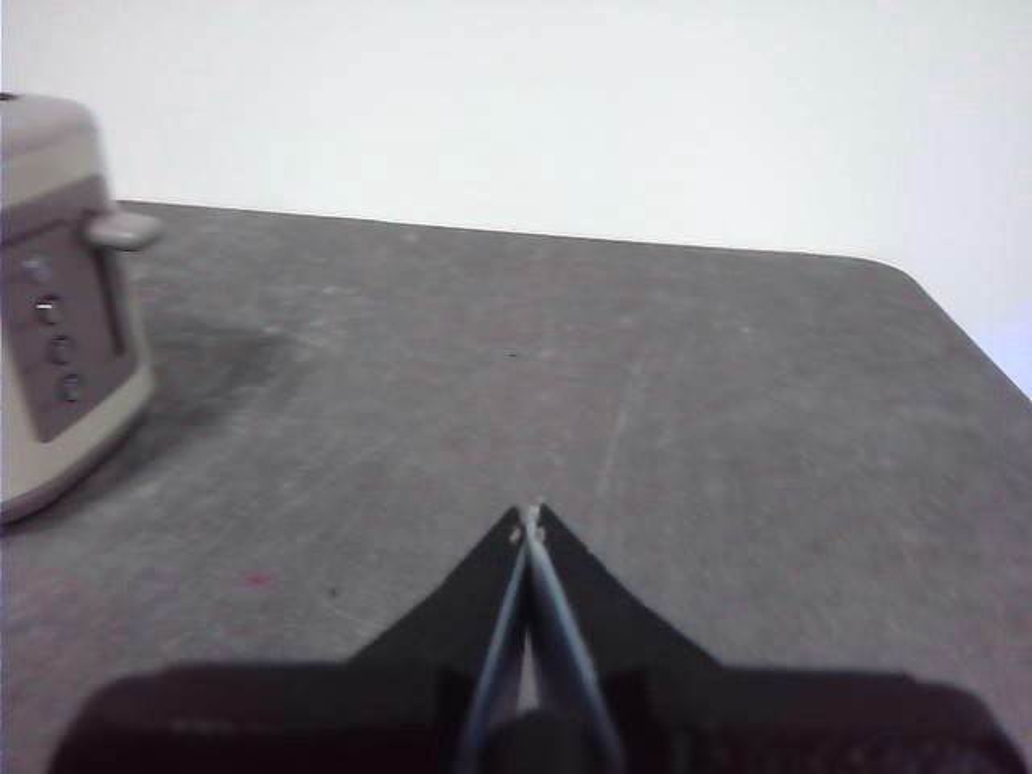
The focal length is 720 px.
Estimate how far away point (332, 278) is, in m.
0.645
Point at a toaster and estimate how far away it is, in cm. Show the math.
Location: (76, 378)
Opposite edges: (80, 107), (80, 478)
Size in pixels = 478 - 107 = 371 px
Physical size: about 18.3 cm
Depth = focal length * physical size / size in pixels = 720 * 18.3 / 371 = 35.5 cm
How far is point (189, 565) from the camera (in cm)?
34.0
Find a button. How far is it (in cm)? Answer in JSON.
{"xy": [49, 307], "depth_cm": 33.3}
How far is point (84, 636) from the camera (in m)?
0.302
